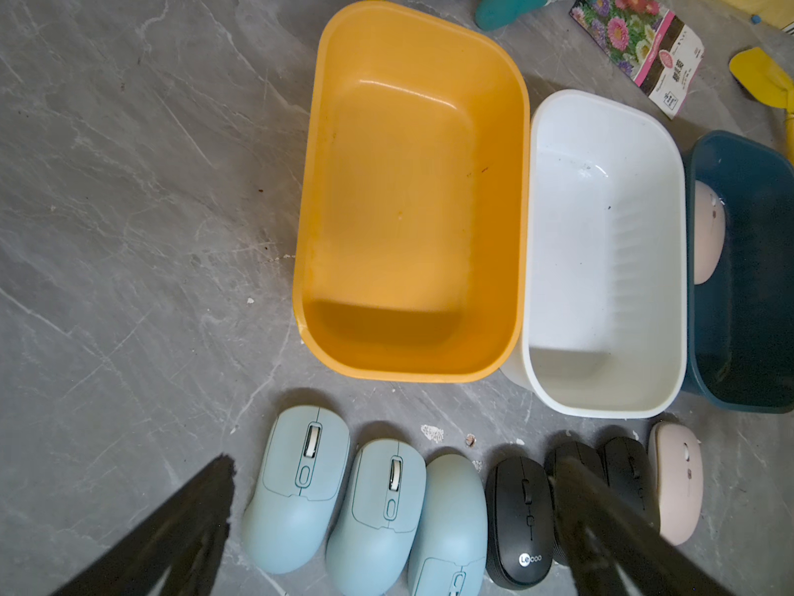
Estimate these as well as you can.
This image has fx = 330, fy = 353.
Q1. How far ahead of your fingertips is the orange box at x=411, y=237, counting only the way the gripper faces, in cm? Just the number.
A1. 21.7

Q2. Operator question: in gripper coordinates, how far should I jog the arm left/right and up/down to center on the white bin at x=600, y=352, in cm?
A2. right: 21.2, down: 11.7

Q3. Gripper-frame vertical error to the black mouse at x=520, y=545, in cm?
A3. down: 19.6

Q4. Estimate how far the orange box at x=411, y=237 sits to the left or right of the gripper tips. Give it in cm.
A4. right: 1.9

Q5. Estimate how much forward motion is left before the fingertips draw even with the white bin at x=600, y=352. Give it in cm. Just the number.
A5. 20.9

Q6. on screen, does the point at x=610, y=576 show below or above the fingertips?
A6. below

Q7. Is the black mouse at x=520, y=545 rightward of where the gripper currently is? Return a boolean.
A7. true

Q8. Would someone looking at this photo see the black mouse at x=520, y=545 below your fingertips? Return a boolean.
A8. true

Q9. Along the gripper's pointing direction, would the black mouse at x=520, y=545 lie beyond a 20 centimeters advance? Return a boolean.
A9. false

